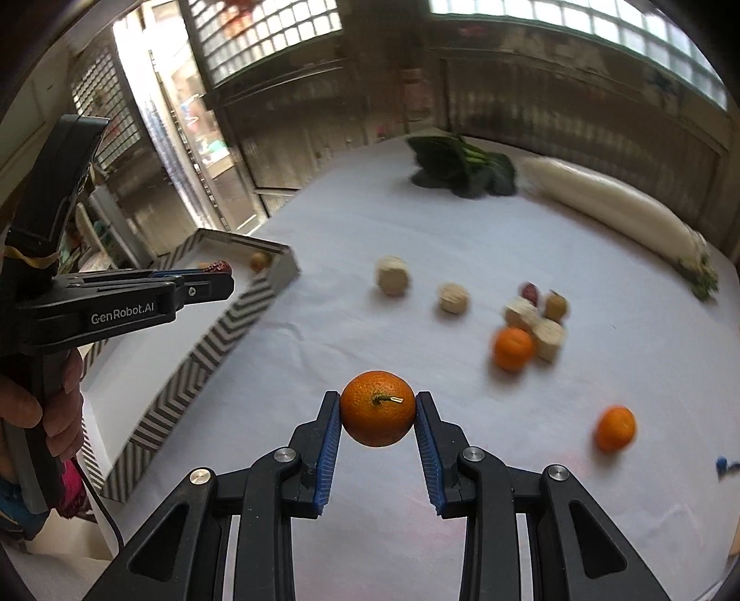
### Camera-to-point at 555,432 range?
around 0.161 m

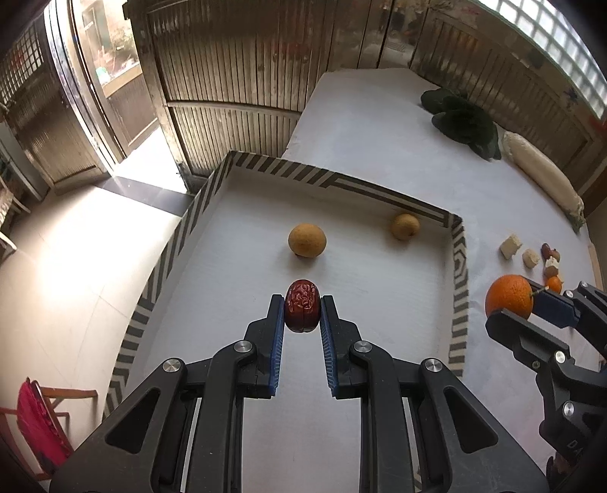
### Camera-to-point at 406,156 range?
around 0.262 m

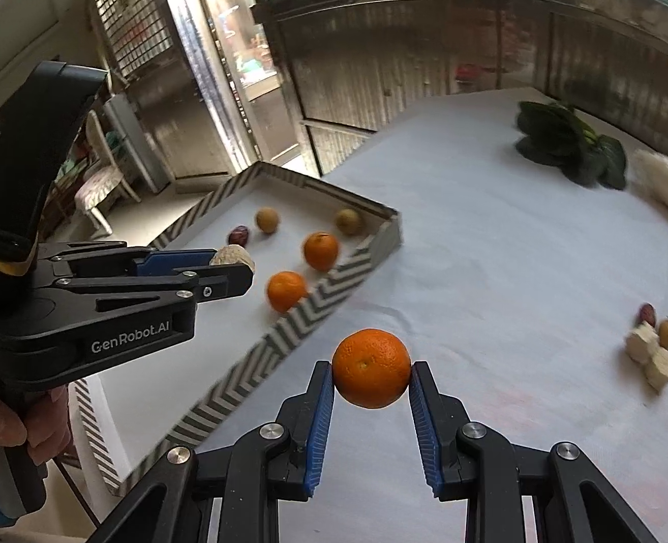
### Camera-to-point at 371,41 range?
around 0.641 m

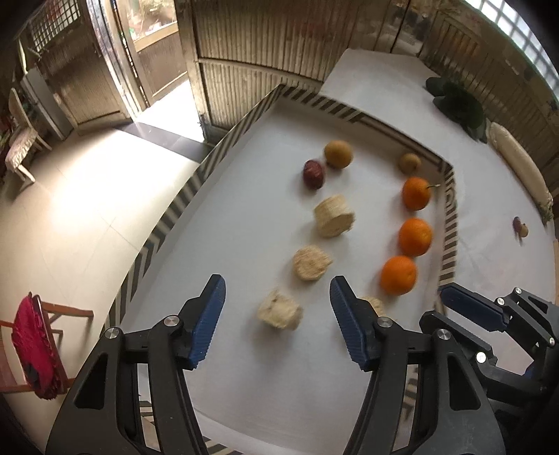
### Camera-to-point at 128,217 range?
around 1.009 m

